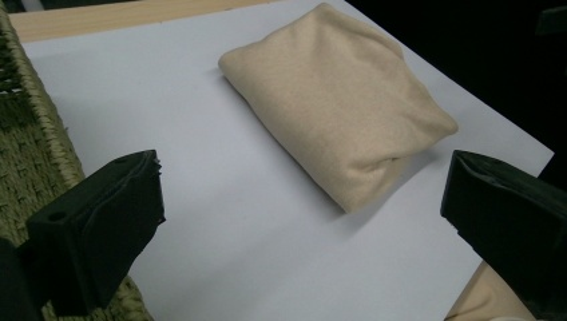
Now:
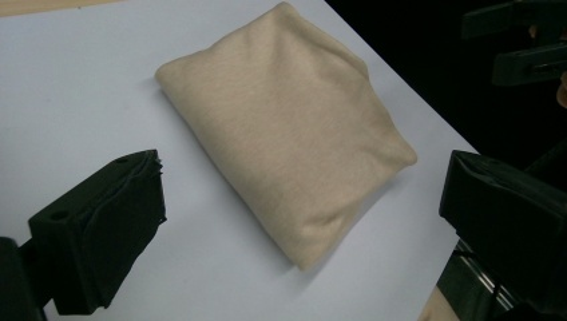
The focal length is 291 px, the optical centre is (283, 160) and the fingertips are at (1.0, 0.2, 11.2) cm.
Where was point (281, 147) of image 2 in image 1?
[325, 108]
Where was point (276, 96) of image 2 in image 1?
[319, 72]
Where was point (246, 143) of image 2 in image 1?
[295, 105]
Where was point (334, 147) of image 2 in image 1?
[374, 110]
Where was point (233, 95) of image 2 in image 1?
[282, 71]
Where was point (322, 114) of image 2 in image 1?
[361, 85]
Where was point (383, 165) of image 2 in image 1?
[422, 131]
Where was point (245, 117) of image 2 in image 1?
[293, 86]
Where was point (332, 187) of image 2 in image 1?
[373, 139]
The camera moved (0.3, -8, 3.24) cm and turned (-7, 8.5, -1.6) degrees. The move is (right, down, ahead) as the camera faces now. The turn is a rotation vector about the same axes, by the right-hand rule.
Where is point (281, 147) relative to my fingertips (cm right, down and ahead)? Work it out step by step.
Same point in image 1: (325, 108)
Lens distortion: small
Without the rotation = (325, 108) rotated by (7, -8.5, 1.6) degrees = (284, 72)
Disparity in y = 72 - 147 = -75 px
Pixels from centre = 72 - 160 = -88 px
Depth = (focal length × move down - pixels from centre × move ahead) / disparity = (291 × (-8) - (-88) × 3.24) / (-75) = (-2328 - (-285.12)) / (-75) = -2042.88 / (-75) = 27.2 cm
Right of the camera = (x - centre x) × depth / focal length = (281 - 283) × 27.2 / 291 = -0.2 cm
Down from the camera = (y - centre y) × depth / focal length = (147 - 160) × 27.2 / 291 = -1.2 cm
From the fingertips = (right, down, depth) - fingertips = (-0.2, -1.2, 27.2) - (1.0, 0.2, 11.2) = (-1.2, -1.4, 16.0) cm
If I closed now, would that point be between the fingertips? no
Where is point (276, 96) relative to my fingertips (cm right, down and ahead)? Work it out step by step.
Same point in image 1: (319, 72)
Lens distortion: small
Without the rotation = (319, 72) rotated by (7, -8.5, 1.6) degrees = (279, 33)
Disparity in y = 33 - 96 = -63 px
Pixels from centre = 33 - 160 = -127 px
Depth = (focal length × move down - pixels from centre × move ahead) / disparity = (291 × (-8) - (-127) × 3.24) / (-63) = (-2328 - (-411.48)) / (-63) = -1916.52 / (-63) = 30.4 cm
Right of the camera = (x - centre x) × depth / focal length = (276 - 283) × 30.4 / 291 = -0.7 cm
Down from the camera = (y - centre y) × depth / focal length = (96 - 160) × 30.4 / 291 = -6.7 cm
From the fingertips = (right, down, depth) - fingertips = (-0.7, -6.7, 30.4) - (1.0, 0.2, 11.2) = (-1.7, -6.9, 19.2) cm
If I closed now, would that point be between the fingertips? no
